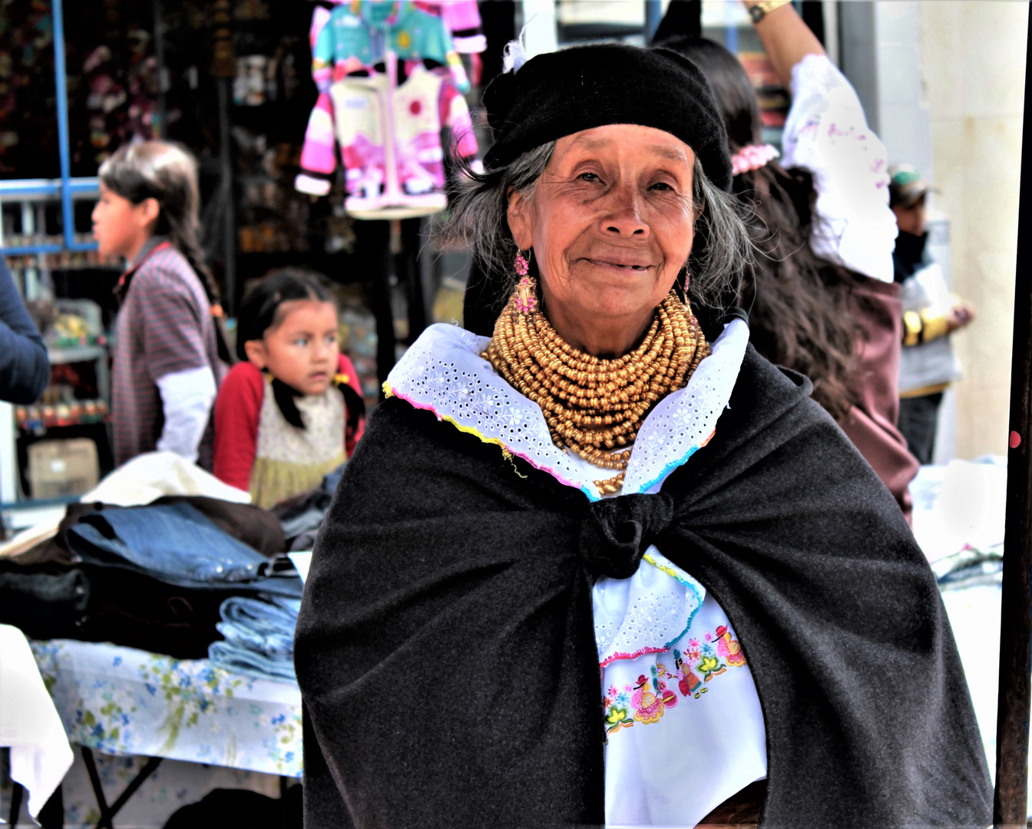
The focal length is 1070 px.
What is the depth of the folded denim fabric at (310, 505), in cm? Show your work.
Edges: (271, 511), (346, 464)
True size ≈ 26.3 cm
Size in the image = √((346 − 271)² + (511 − 464)²) = 89 px
Distance from the camera = focal length × true size ÷ size in the image = 1070 × 26.3 ÷ 89 = 316.2 cm
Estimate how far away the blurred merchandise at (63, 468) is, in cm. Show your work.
Edges: (28, 468), (99, 468)
True size ≈ 33.5 cm
Size in the image = 99 − 28 = 71 px
Distance from the camera = focal length × true size ÷ size in the image = 1070 × 33.5 ÷ 71 = 504.9 cm
